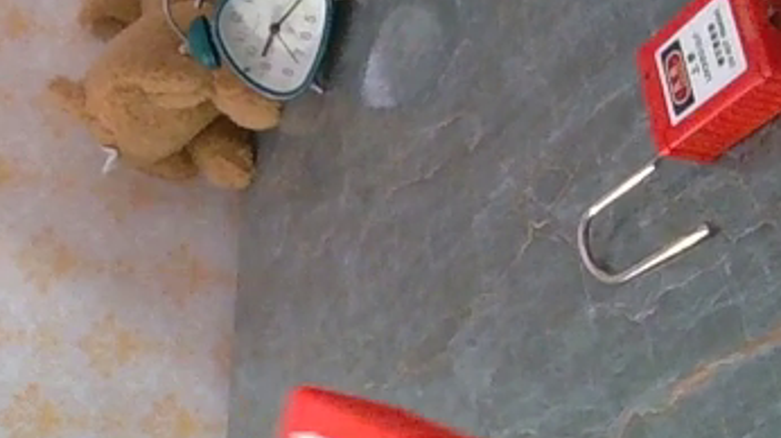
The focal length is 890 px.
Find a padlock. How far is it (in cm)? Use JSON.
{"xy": [734, 59], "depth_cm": 23.8}
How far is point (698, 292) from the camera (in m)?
0.270
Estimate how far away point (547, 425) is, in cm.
33.5
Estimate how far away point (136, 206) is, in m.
0.819
